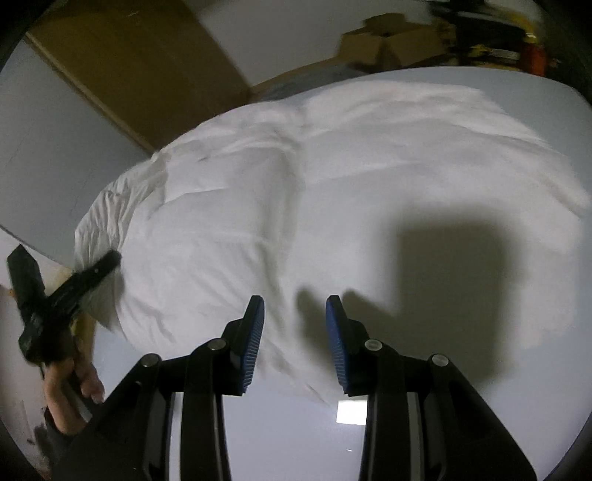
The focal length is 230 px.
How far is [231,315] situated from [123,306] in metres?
0.196

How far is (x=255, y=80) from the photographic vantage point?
1.355 metres

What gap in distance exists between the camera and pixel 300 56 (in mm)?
1142

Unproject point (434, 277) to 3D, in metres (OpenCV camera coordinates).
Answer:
(0.083, 0.019, 0.116)

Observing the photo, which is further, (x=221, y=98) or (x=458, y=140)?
(x=221, y=98)

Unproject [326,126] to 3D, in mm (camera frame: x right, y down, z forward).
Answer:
(33, -129, 221)

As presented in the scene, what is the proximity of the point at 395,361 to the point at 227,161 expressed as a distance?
263mm

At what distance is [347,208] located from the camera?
0.567ft

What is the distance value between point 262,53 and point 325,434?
178.0cm

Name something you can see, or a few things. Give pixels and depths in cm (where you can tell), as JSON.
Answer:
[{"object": "pale table", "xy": [315, 453]}, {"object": "large white puffy garment", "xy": [333, 192], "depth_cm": 18.6}]

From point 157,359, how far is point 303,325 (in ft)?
0.310

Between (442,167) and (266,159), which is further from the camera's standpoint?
(266,159)

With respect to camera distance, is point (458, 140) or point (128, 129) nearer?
point (458, 140)

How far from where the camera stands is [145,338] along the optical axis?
0.192 metres

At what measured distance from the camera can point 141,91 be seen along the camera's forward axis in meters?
0.640

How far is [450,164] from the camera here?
14.1 cm

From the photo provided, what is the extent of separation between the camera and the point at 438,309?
106 mm

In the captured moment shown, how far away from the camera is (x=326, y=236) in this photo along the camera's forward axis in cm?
17.1
